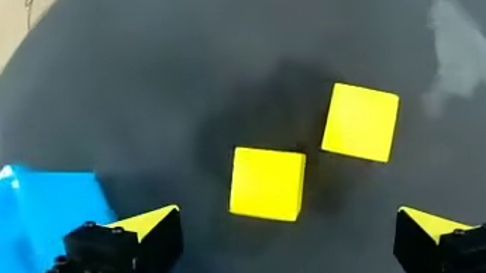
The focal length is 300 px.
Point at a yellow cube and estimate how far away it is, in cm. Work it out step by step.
Pixel: (362, 114)
Opposite edges: (354, 155), (367, 89)
Span in pixels = sqrt((367 - 354)^2 + (155 - 89)^2) = 67 px
Physical span: about 3.0 cm
Depth = focal length * physical span / span in pixels = 300 * 3.0 / 67 = 13.4 cm
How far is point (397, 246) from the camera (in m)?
0.100
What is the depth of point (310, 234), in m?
0.148
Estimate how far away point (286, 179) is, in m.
0.127
